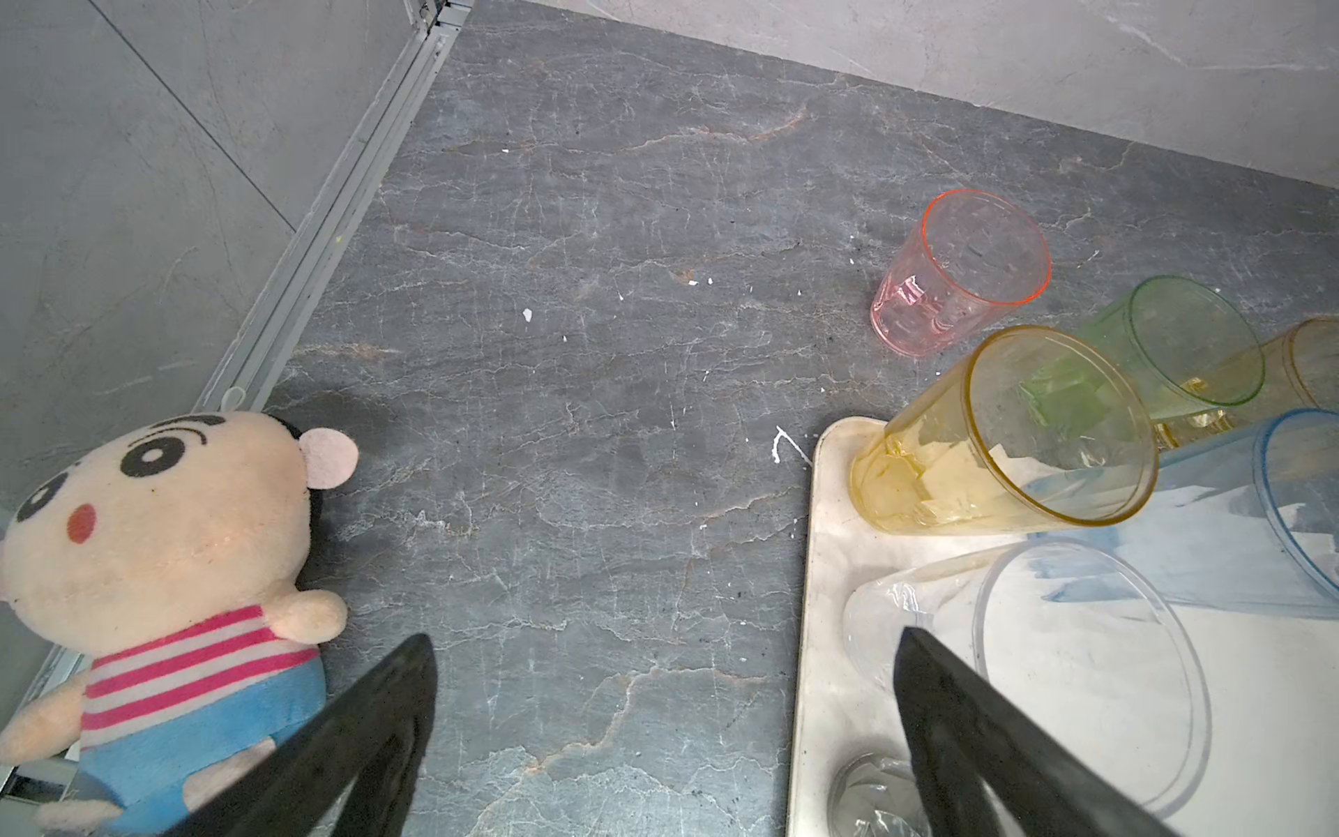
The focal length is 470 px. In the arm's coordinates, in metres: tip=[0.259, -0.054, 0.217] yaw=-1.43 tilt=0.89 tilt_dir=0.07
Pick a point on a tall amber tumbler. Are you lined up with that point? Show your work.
Tall amber tumbler: pixel (1020, 448)
Going straight down, the gripper lands at: (637, 638)
Error right in the image ≈ 0.195 m
Error up in the image ≈ 0.085 m
Image right, in the arm's axes = (cos(yaw), sin(yaw)) = (cos(-1.43), sin(-1.43)) = (0.140, -0.990)
Image up, in the arm's axes = (-sin(yaw), cos(yaw)) = (0.990, 0.140)
Move = error right × image right + error up × image up = 0.195 × (0.140, -0.990) + 0.085 × (0.990, 0.140) = (0.111, -0.181) m
Goal = tip + move = (0.259, -0.054) + (0.111, -0.181) = (0.370, -0.235) m
Length of the move = √(0.111² + (-0.181)²) = 0.212 m
Lined up (within 0.02 m)? 0.212 ≥ 0.02, so no
